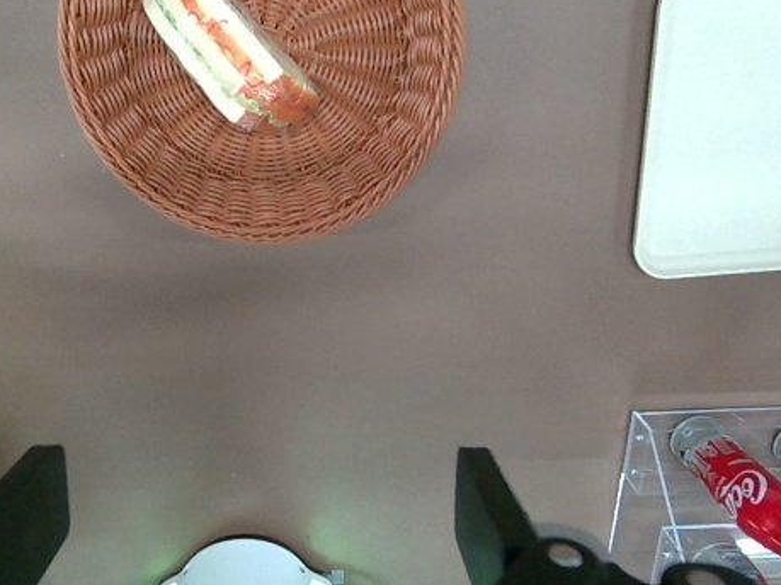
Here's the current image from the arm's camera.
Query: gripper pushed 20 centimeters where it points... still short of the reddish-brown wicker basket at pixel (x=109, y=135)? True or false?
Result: true
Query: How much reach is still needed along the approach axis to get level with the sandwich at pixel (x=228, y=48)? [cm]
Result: 29.4 centimeters
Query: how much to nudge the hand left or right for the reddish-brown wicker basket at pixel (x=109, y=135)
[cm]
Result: left by 14.4 centimeters
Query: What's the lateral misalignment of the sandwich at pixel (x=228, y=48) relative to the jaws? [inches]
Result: left by 1.7 inches
